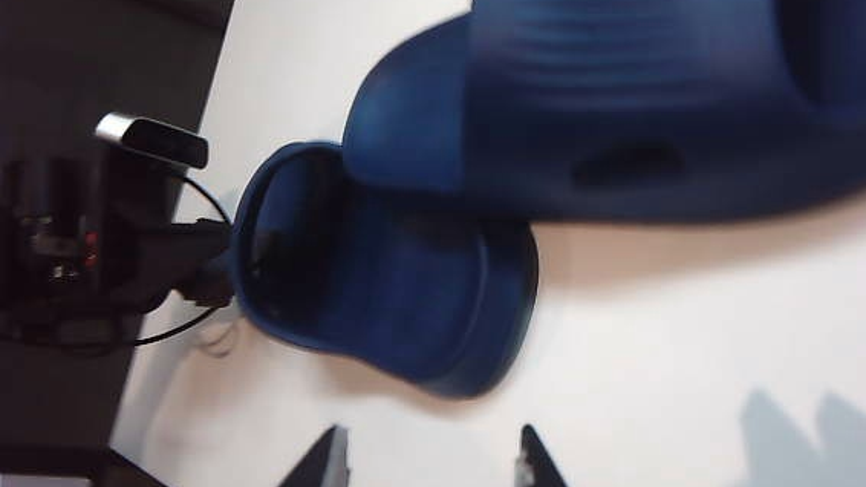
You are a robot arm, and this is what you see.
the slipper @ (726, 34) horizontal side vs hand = Right
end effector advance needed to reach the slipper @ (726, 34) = 117 millimetres
